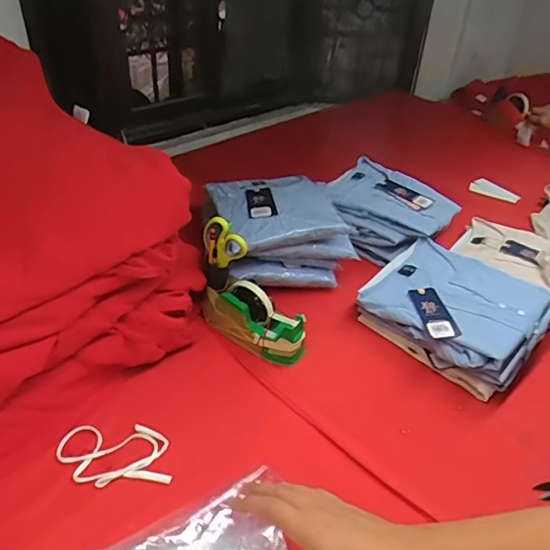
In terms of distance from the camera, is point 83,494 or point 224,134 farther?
point 224,134

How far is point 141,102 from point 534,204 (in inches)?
47.48

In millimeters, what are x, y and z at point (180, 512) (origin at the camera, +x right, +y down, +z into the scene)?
(-108, 270, 563)

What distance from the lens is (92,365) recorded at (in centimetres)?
67.2

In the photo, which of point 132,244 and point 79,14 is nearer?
point 132,244

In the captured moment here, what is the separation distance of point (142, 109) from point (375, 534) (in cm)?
142.4

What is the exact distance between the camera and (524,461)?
685mm

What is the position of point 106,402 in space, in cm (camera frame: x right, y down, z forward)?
(-23.3, 17.6, 68.5)

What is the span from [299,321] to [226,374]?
137 millimetres

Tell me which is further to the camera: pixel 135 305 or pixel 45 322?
pixel 135 305

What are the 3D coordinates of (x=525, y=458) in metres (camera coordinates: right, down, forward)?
(0.348, 0.256, 0.688)

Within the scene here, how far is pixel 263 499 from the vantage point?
481 millimetres

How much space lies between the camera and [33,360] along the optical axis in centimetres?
59.3

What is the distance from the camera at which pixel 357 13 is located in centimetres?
215.9

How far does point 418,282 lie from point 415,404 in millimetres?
216

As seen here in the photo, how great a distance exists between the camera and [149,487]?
1.978 ft

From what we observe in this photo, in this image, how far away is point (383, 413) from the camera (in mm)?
720

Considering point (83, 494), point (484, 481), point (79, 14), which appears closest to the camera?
point (83, 494)

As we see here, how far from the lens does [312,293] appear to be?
898 mm

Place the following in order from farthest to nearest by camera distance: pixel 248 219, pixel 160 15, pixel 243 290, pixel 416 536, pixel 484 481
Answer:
pixel 160 15 → pixel 248 219 → pixel 243 290 → pixel 484 481 → pixel 416 536

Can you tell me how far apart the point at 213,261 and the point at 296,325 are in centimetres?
16.2

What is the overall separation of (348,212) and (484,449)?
0.512 metres

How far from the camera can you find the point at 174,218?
66.7cm
